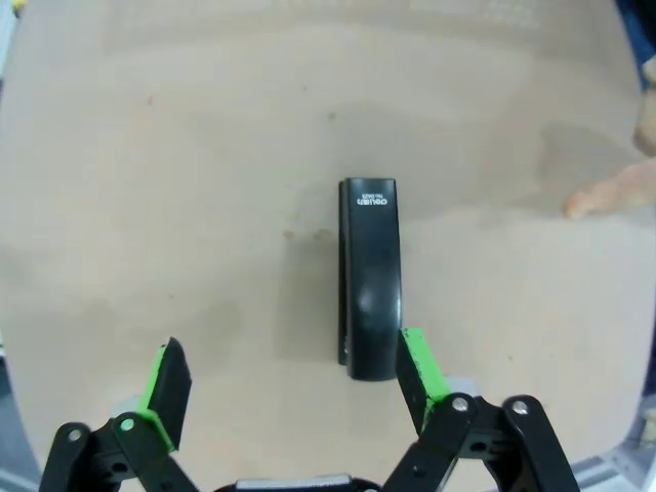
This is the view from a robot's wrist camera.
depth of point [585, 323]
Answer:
Approximately 24.8 cm.
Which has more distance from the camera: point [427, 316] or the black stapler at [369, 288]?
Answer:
Point [427, 316] sits farther back.
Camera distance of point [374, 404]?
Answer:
24.2 cm, roughly.
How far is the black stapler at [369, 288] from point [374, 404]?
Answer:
Roughly 10.1 cm in a straight line.
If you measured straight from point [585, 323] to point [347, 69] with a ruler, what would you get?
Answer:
It's about 26.9 cm.
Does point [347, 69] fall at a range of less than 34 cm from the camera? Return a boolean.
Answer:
True
